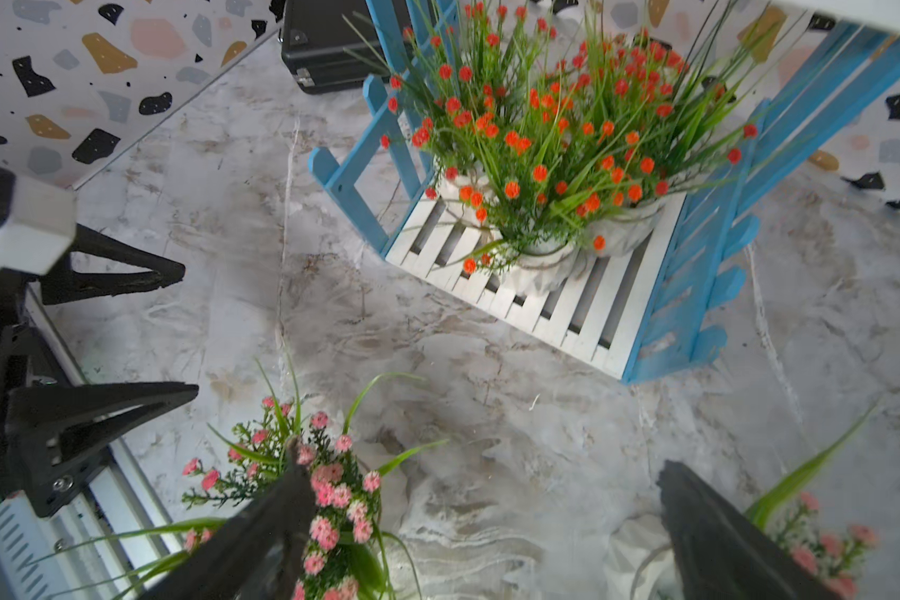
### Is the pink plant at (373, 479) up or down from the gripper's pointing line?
It's down in the gripper's frame.

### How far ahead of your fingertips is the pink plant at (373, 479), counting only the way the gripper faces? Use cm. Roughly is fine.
Looks like 8 centimeters.

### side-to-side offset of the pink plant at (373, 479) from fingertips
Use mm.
I'd say 70 millimeters to the left.

